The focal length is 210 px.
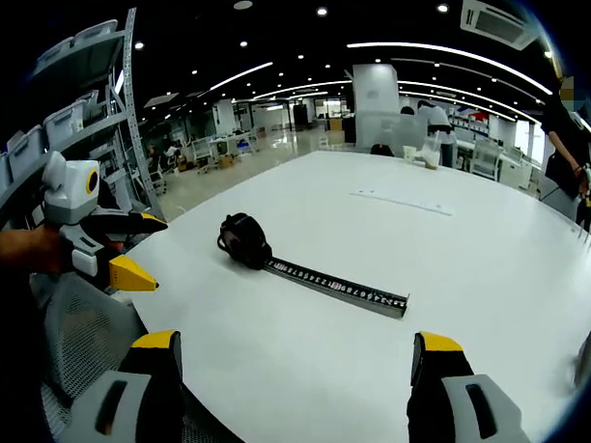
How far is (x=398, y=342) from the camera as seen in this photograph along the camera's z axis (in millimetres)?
188

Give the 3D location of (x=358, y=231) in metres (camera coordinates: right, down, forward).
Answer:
(0.128, 0.019, 0.401)

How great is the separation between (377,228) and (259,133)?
539.3 centimetres

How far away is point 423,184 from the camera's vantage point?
2.011ft

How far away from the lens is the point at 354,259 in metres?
0.330

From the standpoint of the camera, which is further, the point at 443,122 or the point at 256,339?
the point at 443,122

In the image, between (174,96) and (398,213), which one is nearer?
(398,213)

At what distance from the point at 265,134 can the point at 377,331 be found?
5576 millimetres

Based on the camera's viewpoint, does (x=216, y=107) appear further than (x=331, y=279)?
Yes

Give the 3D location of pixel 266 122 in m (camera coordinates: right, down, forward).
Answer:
(-0.825, -2.789, 5.200)

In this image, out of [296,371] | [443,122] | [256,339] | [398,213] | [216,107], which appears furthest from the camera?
[216,107]

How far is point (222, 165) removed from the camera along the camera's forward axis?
4.284 meters

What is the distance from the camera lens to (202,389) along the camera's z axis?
6.08 inches

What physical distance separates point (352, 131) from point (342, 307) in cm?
584.6

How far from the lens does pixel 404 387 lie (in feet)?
0.448

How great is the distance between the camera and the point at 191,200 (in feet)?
9.704

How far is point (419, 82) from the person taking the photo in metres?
4.228

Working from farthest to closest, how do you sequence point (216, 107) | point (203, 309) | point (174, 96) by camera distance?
point (216, 107) → point (174, 96) → point (203, 309)

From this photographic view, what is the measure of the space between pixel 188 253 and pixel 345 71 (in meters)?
6.021

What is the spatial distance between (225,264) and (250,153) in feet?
16.020

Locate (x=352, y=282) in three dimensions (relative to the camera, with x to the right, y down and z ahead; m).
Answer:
(0.080, 0.084, 0.268)

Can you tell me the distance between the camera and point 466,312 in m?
0.193

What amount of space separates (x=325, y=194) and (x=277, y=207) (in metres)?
0.149
